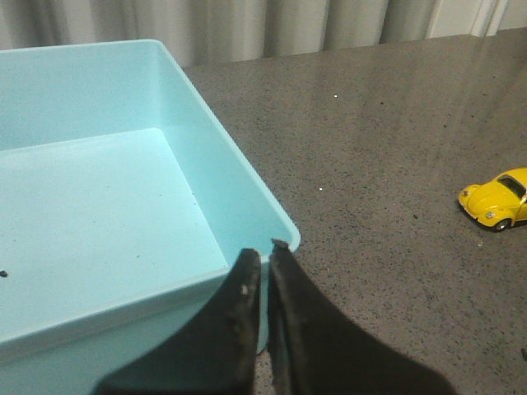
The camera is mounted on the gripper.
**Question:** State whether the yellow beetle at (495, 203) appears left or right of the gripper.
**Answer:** Right

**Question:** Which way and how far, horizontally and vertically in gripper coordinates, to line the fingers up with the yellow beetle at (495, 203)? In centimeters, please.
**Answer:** 21.3 cm to the right, 7.8 cm down

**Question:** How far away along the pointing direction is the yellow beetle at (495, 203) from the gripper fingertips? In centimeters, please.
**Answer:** Approx. 24.1 cm

